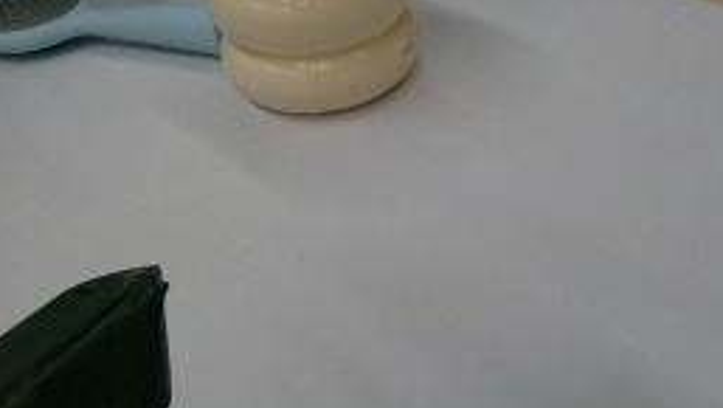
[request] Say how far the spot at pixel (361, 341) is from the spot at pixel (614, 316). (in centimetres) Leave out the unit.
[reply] 8.9
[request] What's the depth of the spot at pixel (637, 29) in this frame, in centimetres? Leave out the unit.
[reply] 34.0
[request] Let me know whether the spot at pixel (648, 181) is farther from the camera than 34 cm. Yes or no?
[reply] No.
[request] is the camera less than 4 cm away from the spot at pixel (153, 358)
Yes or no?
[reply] No.
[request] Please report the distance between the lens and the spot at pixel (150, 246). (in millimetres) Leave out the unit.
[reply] 261
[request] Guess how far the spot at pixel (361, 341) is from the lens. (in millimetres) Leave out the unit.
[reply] 212
